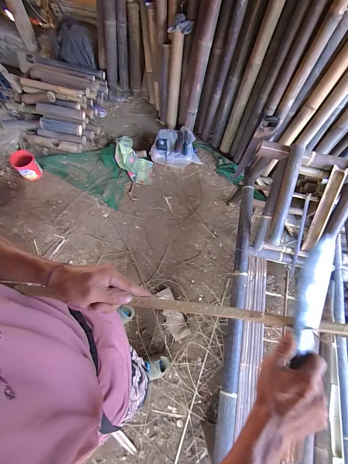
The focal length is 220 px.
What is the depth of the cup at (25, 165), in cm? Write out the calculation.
Opposite edges: (13, 152), (40, 178)
Real size: about 24.8 cm
Size in pixels = sqrt((40 - 13)^2 + (178 - 152)^2) = 37 px
Distance from the camera = focal length * real size / size in pixels = 220 * 24.8 / 37 = 147.5 cm
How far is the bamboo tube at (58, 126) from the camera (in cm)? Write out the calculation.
Opposite edges: (39, 122), (82, 130)
Real size: about 31.6 cm
Size in pixels = sqrt((82 - 39)^2 + (130 - 122)^2) = 44 px
Distance from the camera = focal length * real size / size in pixels = 220 * 31.6 / 44 = 158.0 cm
